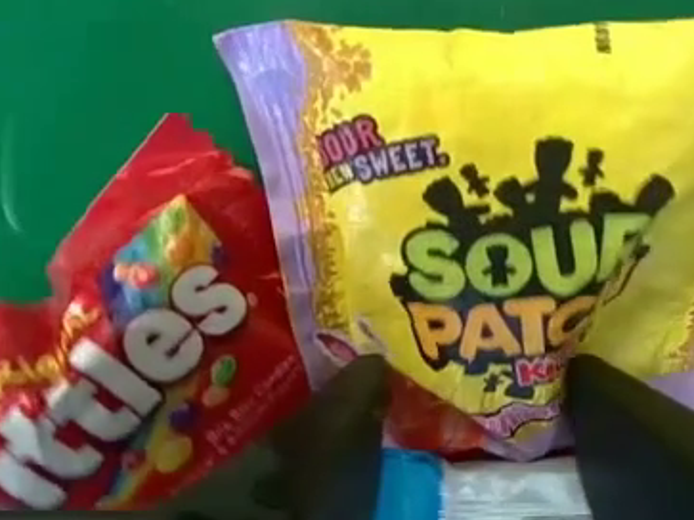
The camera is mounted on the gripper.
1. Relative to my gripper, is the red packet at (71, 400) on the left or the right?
left
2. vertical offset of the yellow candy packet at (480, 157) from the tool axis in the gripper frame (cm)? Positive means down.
-4.2
